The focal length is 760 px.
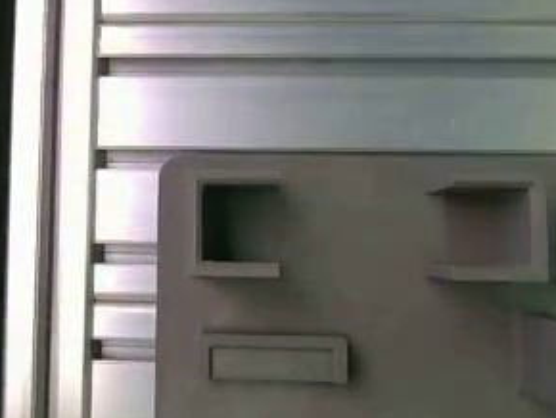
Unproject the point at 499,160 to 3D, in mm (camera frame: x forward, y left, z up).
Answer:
(320, -89, 20)

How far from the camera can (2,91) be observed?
1.072 metres

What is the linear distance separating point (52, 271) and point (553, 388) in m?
0.194

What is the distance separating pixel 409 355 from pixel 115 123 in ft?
0.494

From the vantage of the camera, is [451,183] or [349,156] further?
[349,156]

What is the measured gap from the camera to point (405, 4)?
0.321 m

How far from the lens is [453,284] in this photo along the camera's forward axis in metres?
0.312

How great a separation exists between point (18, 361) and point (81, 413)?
0.034 meters

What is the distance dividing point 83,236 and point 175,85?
0.074 meters

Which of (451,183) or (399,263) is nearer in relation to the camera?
(451,183)

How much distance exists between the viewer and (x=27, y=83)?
307 millimetres

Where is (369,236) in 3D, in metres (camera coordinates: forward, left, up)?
(0.310, -0.035, -0.011)

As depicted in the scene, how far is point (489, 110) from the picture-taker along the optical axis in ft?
1.053

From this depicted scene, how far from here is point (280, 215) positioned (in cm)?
30.8

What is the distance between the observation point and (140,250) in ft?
1.025

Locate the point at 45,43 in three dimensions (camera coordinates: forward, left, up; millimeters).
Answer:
(308, 98, 70)

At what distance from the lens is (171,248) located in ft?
1.002

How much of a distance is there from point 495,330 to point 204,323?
4.50 inches

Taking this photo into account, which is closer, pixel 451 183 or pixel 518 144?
pixel 451 183

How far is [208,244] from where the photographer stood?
0.997 ft

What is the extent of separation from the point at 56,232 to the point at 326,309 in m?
0.115
